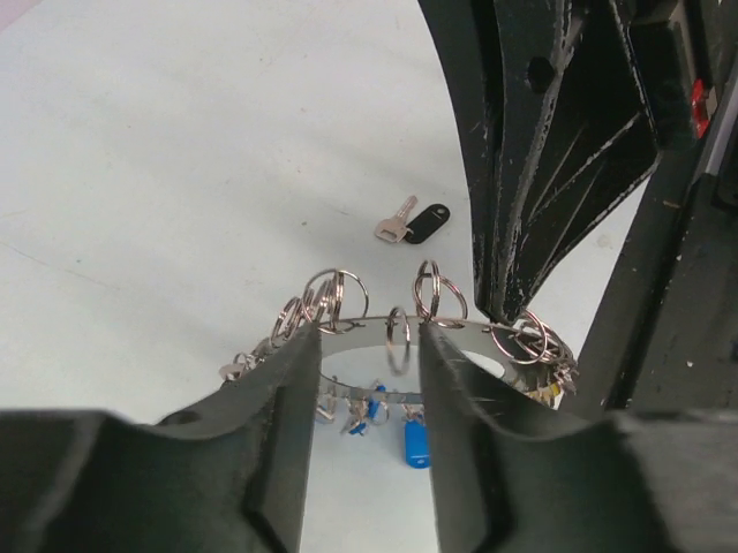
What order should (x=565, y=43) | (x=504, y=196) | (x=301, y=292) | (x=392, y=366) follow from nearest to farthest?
1. (x=565, y=43)
2. (x=504, y=196)
3. (x=392, y=366)
4. (x=301, y=292)

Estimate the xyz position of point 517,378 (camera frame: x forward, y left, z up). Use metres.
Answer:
(0.171, -0.055, -0.037)

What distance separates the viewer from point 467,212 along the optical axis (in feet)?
1.30

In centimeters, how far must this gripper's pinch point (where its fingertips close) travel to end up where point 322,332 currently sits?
2.4

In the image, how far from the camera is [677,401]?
0.32 metres

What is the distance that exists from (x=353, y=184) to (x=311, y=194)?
0.128 ft

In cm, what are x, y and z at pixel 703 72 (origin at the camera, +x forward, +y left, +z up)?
(13.5, -10.0, 6.3)

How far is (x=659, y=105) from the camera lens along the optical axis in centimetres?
14.0

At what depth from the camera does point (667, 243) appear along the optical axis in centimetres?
38.4

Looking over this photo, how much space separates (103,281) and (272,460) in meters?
0.37

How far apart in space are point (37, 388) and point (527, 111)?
0.39 metres

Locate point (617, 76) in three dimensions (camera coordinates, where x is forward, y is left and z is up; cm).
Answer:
(13.5, -7.4, 6.2)

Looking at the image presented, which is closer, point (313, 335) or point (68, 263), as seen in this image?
point (313, 335)

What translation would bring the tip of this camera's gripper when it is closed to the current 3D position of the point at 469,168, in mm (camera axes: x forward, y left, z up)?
(0, -34, 55)

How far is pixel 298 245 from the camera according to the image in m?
0.39

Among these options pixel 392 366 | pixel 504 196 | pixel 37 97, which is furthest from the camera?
pixel 37 97

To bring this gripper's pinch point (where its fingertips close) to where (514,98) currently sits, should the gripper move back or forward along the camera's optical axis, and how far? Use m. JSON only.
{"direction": "back", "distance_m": 0.020}

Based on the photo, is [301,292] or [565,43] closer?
[565,43]

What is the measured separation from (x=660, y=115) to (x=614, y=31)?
0.04m

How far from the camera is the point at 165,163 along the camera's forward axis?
433 millimetres

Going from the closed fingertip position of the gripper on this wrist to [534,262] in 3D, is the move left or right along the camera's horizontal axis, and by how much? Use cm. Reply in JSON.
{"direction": "right", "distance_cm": 5.6}

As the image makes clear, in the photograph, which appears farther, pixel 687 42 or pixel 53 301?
pixel 53 301

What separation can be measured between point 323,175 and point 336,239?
70 millimetres

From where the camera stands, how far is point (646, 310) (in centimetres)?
35.7

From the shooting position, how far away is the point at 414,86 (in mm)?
466

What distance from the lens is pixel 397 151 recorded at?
42.9cm

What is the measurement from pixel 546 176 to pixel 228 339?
0.920ft
